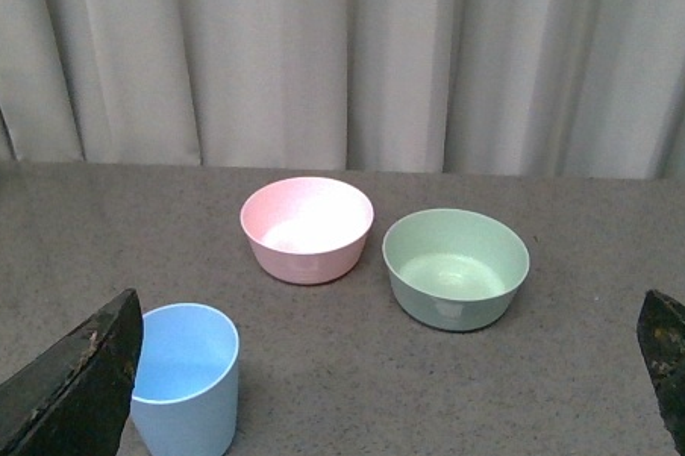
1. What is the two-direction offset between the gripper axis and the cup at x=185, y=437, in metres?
0.093 metres left / 0.241 metres down.
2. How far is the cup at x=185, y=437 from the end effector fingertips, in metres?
0.298 metres.
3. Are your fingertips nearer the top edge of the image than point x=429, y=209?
No.
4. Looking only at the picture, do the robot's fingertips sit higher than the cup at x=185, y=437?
Yes.
